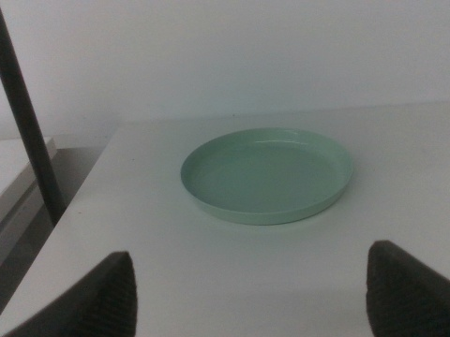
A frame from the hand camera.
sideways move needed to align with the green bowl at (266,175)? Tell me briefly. 3 cm to the right.
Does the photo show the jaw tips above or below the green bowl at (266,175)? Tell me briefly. In the photo, the jaw tips are below the green bowl at (266,175).
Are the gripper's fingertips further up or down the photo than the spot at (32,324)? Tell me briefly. In the photo, the gripper's fingertips appear further up.
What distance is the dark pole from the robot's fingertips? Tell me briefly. Looks like 36 cm.
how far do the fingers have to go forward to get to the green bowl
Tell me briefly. About 35 cm along the axis.
